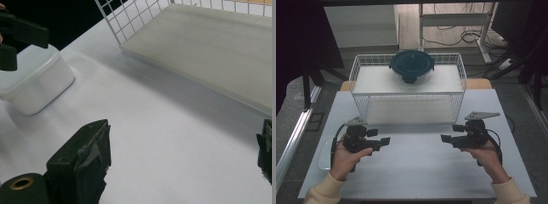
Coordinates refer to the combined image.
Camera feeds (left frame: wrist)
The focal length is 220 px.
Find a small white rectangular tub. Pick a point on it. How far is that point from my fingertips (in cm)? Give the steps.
Where the fingertips would meet: at (183, 133), depth ≈ 11.2 cm
Small white rectangular tub: at (30, 80), depth ≈ 35.4 cm
Forward = object depth − fingertip depth = 35.4 − 11.2 = 24.2 cm
Right of the fingertips ≈ -22.8 cm
Down from the fingertips ≈ -7.2 cm
Straight-line distance = √(forward² + right² + down²) = √(24.2² + (-22.8)² + (-7.2)²) = 34.0 cm
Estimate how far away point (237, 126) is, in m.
0.256
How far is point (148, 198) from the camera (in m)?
0.238
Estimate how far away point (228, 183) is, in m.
0.222
